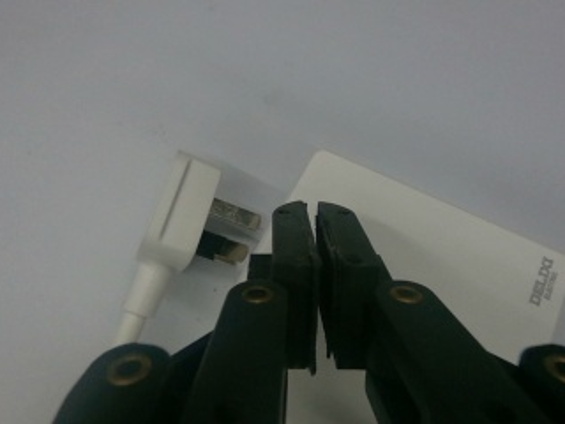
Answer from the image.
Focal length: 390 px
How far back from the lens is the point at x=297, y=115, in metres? I'd estimate 0.165 m.
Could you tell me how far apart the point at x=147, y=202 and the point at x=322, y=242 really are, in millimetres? It's about 96 mm.
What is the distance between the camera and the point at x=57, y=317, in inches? 5.5 in, roughly.
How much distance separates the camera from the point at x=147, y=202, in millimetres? I'd estimate 155 mm.
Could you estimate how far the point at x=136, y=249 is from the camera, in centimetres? 14.8 cm.
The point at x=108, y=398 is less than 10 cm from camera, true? Yes
